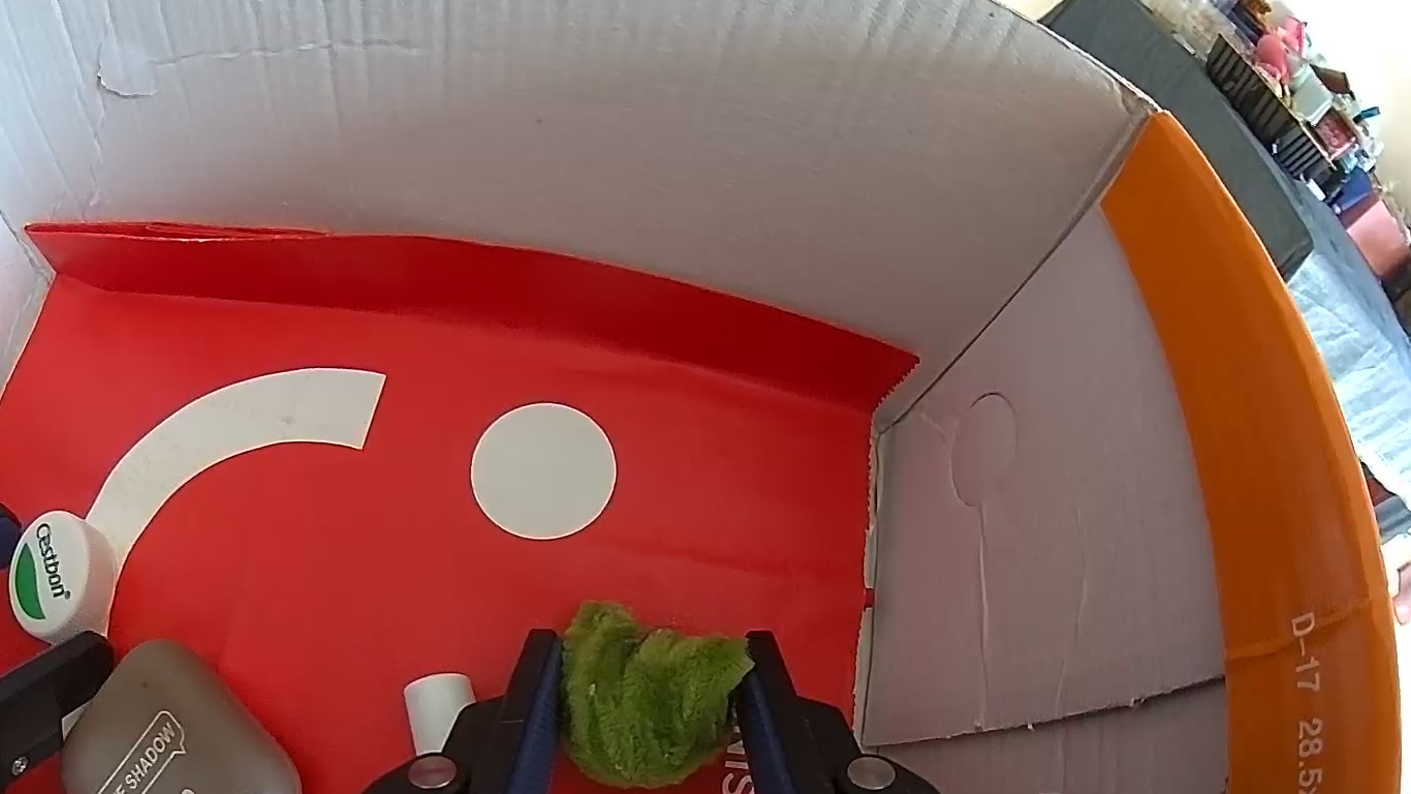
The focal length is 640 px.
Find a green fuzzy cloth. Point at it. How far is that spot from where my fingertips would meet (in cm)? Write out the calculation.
Where the fingertips would meet: at (651, 664), depth ≈ 12.9 cm
Green fuzzy cloth: at (647, 709), depth ≈ 9.8 cm
Forward = object depth - fingertip depth = 9.8 - 12.9 = -3.1 cm
Right of the fingertips ≈ -0.1 cm
Down from the fingertips ≈ -0.1 cm
Straight-line distance = √(forward² + right² + down²) = √((-3.1)² + (-0.1)² + (-0.1)²) = 3.1 cm
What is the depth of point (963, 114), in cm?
7.7
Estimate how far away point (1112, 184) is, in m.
0.07
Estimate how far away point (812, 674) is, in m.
0.13
